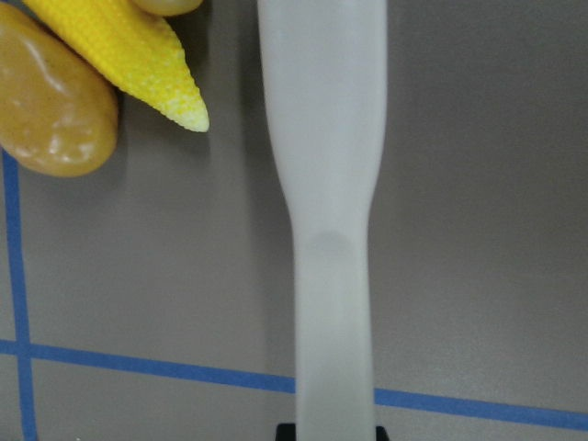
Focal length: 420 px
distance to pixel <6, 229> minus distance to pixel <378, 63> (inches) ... 5.0
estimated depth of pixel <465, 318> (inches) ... 9.0
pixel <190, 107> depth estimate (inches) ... 7.9
